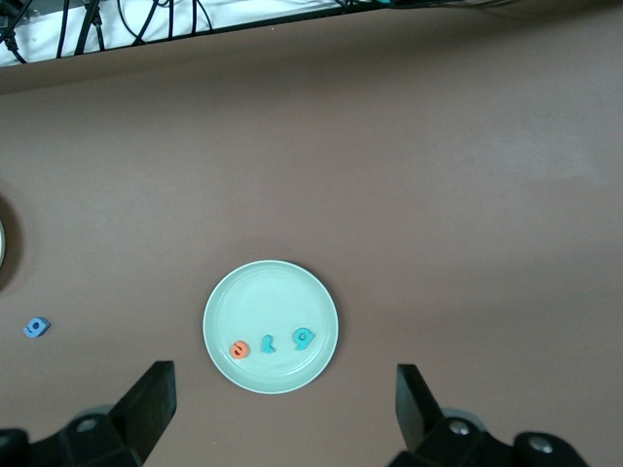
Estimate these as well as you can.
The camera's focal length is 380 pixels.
If I'm looking through this camera, how far away is pixel (129, 204) (millimeters)? No need to be exact.
Answer: 576 mm
Is the separation between pixel (310, 363) and the camera under 300 mm?
Answer: no
the depth at pixel (62, 279) (millimeters)? No need to be exact.
Answer: 582 mm
Pixel (129, 204) and pixel (62, 279): distance (millimeters)? No need to be exact.
Answer: 160 mm
distance from pixel (59, 280) to pixel (569, 328) (millimeters)? No need to be exact.
Answer: 786 mm
Camera distance of pixel (396, 351) (millimeters)? No need to be exact.
Answer: 572 mm
Estimate the camera's range to pixel (59, 280). [millimeters] No need to be exact.
Answer: 583 mm
How far back from the lens is pixel (405, 80) (millimeters)? No need to be exact.
Answer: 560 mm
